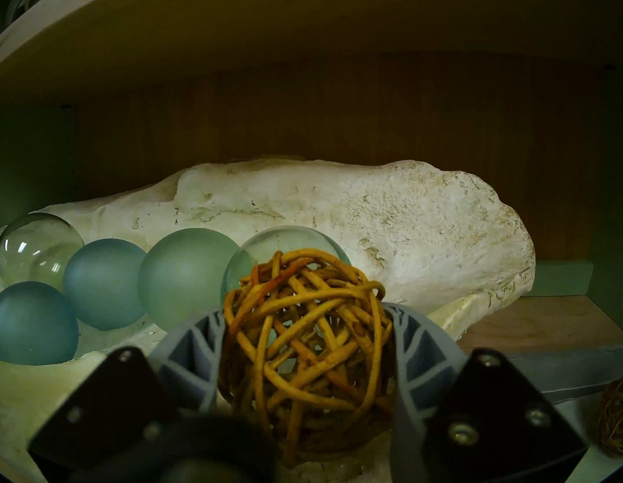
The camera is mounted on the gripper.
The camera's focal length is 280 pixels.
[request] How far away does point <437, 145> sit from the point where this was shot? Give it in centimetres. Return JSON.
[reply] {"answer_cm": 36.5}
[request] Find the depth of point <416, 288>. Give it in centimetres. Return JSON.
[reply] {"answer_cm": 19.4}
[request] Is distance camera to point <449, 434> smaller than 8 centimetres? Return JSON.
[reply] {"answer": true}
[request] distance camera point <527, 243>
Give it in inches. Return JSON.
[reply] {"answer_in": 6.5}
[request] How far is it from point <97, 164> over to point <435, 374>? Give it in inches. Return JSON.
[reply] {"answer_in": 24.1}
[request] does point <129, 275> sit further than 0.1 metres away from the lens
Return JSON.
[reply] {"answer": true}
